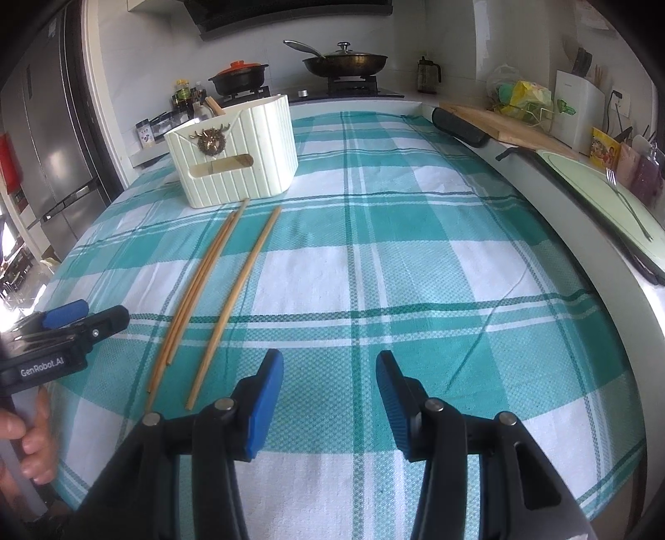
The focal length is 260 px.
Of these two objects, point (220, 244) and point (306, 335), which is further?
point (220, 244)

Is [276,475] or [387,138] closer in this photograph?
[276,475]

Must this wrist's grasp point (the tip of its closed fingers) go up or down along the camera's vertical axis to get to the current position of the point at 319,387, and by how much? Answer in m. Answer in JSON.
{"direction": "down", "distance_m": 0.024}

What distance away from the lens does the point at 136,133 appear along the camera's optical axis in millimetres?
631

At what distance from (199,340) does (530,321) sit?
261 mm

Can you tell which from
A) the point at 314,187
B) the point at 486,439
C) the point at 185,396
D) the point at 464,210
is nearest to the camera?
the point at 486,439

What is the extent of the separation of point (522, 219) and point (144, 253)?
0.481m

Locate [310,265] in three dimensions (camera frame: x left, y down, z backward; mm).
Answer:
(15, -19, -220)

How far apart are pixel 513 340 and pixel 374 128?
1.835 ft

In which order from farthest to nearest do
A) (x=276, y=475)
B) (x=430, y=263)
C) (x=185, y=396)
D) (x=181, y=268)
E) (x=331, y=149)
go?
(x=331, y=149)
(x=181, y=268)
(x=430, y=263)
(x=185, y=396)
(x=276, y=475)

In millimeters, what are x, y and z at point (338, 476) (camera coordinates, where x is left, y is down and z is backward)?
(-5, 100, -109)

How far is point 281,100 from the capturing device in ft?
0.863

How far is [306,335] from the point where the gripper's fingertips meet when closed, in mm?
47

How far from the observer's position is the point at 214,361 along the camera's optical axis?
6.43 inches

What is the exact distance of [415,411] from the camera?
68 mm

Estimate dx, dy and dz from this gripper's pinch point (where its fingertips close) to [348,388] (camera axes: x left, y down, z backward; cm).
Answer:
(-1.1, 2.4, -1.6)

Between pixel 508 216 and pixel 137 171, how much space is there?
109.9cm

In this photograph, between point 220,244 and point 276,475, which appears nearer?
point 276,475

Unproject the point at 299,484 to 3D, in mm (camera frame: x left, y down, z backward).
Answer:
(16, 106, -107)

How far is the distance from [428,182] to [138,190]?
2.098 ft

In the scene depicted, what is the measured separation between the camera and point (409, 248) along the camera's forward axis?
0.728 feet

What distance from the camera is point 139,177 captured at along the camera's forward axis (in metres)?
0.556

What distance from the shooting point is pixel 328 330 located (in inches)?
6.88

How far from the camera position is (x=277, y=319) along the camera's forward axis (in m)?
0.185

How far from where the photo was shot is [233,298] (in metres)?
0.199

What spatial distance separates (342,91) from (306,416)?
981 millimetres

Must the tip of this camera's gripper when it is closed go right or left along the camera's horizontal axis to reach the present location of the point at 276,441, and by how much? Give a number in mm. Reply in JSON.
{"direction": "left", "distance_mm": 31}
